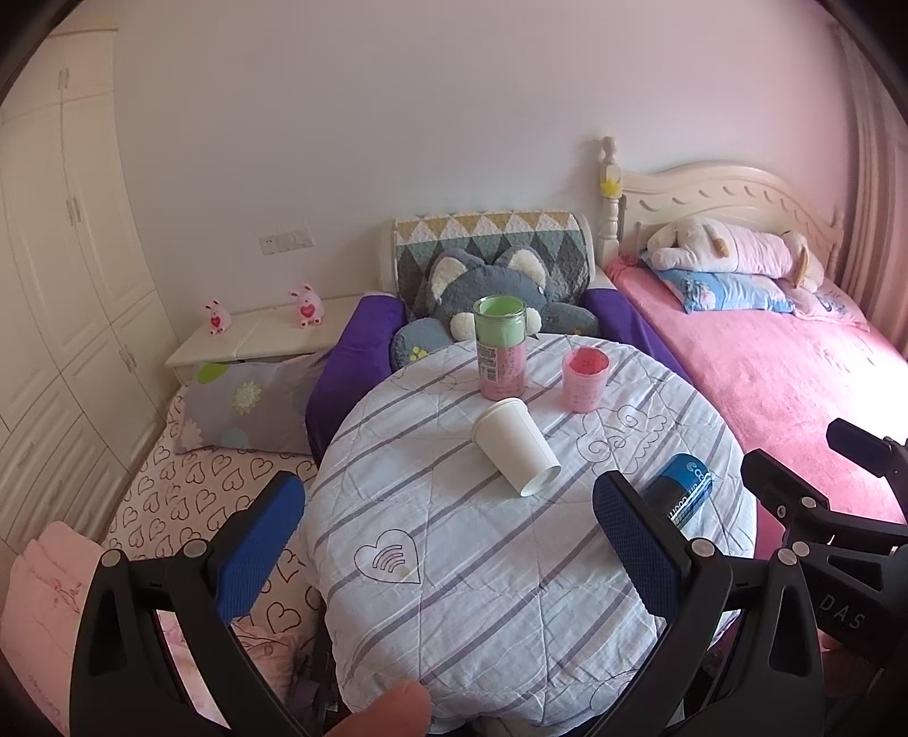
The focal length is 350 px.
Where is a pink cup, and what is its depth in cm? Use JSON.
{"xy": [578, 400], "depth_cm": 44.1}
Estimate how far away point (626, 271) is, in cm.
118.5
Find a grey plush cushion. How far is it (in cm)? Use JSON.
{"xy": [250, 405], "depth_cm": 102.4}
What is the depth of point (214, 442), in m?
1.024
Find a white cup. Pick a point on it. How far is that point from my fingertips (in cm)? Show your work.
Where the fingertips would meet: at (445, 464), depth ≈ 13.1 cm
White cup: at (505, 431), depth ≈ 36.5 cm
Forward = object depth - fingertip depth = 36.5 - 13.1 = 23.4 cm
Right of the fingertips ≈ 6.3 cm
Down from the fingertips ≈ 2.6 cm
Straight-line distance = √(forward² + right² + down²) = √(23.4² + 6.3² + 2.6²) = 24.4 cm
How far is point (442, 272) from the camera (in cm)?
108.0
